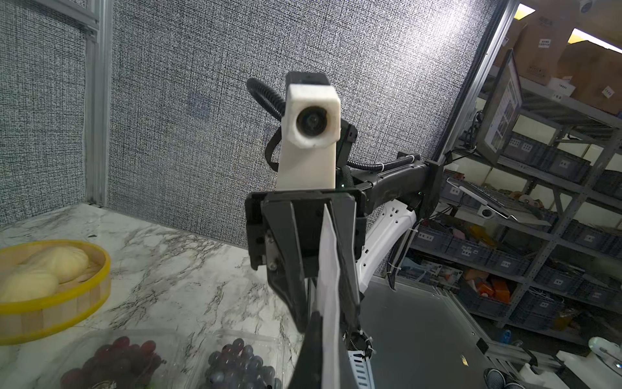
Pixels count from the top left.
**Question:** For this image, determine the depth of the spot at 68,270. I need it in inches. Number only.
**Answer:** 14.4

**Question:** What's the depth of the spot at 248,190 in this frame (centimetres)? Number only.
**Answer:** 70.1

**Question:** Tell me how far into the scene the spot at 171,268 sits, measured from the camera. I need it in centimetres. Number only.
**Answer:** 51.0

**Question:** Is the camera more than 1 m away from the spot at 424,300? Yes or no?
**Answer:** No

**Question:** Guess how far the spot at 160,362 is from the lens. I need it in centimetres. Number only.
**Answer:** 30.1

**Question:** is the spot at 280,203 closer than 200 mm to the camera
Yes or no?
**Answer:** Yes

